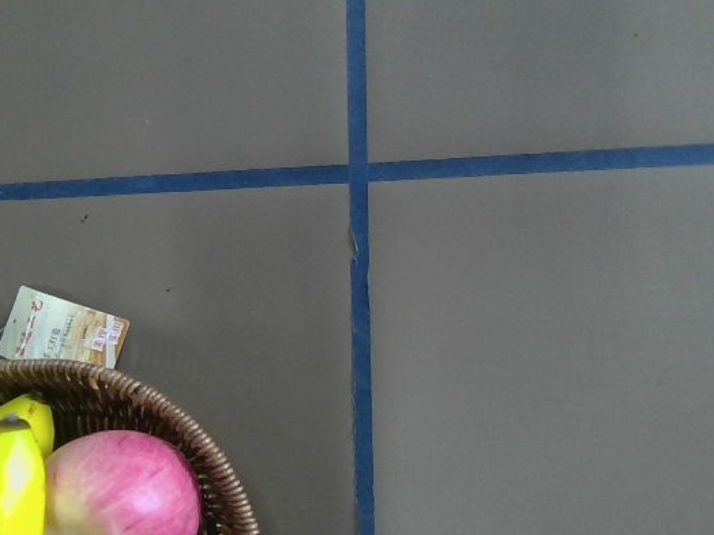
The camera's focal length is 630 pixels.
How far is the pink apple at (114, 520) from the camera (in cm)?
28.4
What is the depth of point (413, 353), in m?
0.337
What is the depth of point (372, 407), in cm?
34.2
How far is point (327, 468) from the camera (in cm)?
34.7
